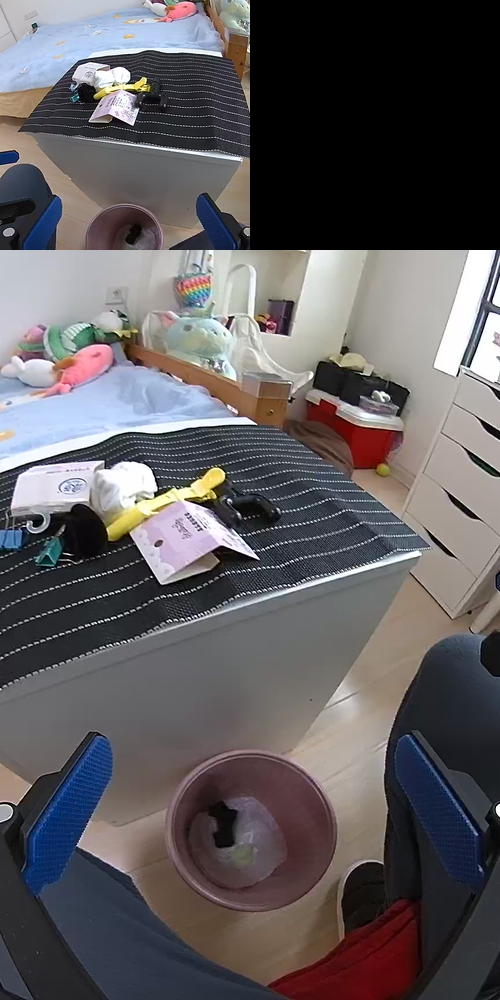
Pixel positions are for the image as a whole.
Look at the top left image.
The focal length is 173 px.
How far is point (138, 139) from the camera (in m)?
0.23
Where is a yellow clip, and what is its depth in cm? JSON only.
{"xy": [125, 87], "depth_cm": 28.4}
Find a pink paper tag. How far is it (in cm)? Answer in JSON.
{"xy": [117, 107], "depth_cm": 25.5}
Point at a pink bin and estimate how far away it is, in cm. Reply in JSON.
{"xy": [124, 244], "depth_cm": 55.1}
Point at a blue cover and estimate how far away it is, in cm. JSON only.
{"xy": [100, 37], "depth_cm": 82.1}
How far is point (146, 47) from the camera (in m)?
0.52
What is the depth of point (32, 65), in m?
0.75
